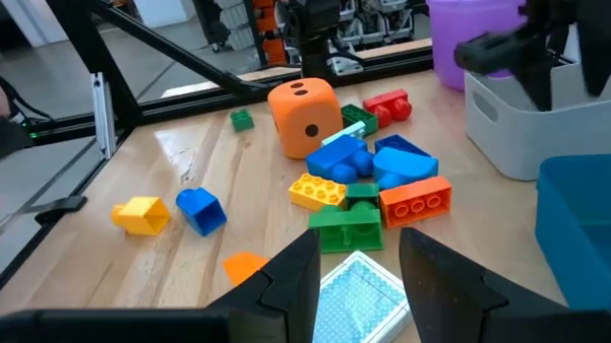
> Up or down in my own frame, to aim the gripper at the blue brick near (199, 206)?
down
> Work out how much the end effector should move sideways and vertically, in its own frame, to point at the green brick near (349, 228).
right 0.3 inches, then down 3.2 inches
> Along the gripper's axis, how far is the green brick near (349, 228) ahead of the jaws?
6.2 inches
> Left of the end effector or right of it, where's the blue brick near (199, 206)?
left
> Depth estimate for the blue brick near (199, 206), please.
13.3 inches
